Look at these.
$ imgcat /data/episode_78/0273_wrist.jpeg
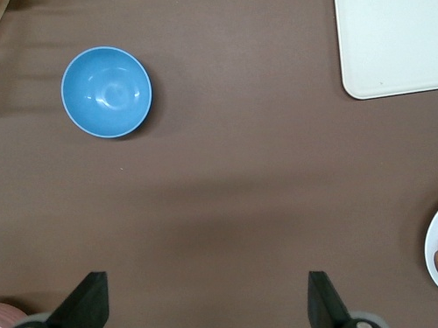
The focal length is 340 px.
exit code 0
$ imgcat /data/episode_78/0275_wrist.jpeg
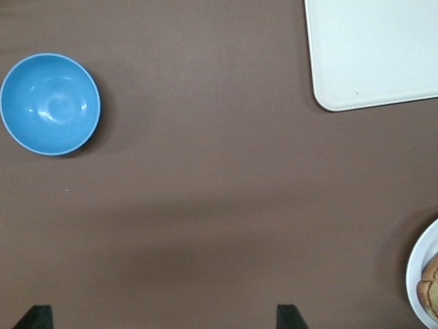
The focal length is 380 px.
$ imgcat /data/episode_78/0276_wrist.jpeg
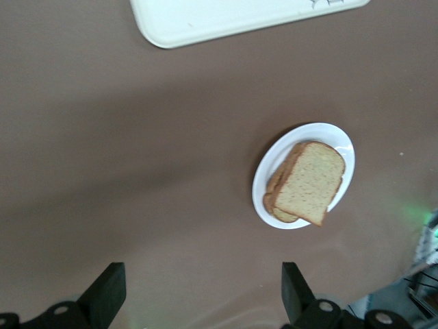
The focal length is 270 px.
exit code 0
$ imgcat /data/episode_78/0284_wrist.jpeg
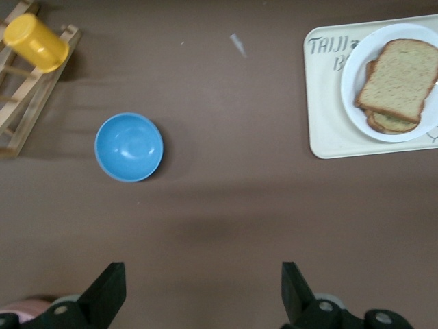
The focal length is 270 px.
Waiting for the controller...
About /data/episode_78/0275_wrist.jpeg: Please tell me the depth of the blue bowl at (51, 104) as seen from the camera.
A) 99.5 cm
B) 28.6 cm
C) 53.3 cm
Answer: C
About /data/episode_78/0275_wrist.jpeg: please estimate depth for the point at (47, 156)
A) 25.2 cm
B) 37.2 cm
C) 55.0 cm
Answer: C
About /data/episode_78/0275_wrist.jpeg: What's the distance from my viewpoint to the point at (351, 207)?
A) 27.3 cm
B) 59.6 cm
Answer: B
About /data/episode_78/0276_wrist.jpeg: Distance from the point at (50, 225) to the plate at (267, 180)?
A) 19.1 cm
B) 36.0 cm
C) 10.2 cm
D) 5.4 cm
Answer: B
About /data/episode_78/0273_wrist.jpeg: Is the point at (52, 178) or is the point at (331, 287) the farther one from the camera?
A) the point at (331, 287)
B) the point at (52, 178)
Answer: B
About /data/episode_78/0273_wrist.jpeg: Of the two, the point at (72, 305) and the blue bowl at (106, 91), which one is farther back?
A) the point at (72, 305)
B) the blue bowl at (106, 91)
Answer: B
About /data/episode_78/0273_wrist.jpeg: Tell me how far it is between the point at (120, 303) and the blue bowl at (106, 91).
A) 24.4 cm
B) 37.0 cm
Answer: B
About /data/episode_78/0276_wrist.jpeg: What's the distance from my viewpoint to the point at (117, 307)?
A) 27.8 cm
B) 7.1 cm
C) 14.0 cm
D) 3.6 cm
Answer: C
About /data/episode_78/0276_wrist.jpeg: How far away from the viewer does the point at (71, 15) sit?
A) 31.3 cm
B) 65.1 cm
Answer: A
